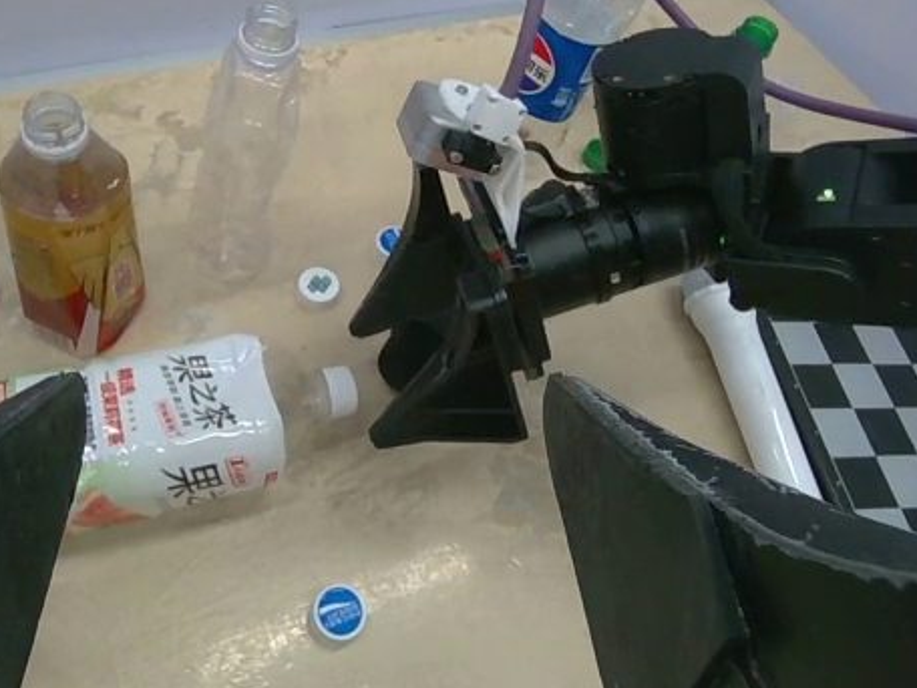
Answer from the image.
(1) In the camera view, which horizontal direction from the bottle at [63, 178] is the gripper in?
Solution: Right
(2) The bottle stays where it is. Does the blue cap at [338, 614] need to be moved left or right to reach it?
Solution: Left
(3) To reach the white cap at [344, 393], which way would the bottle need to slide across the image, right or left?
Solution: Right
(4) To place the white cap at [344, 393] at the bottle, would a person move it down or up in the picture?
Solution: Up
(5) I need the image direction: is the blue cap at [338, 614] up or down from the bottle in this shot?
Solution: Down
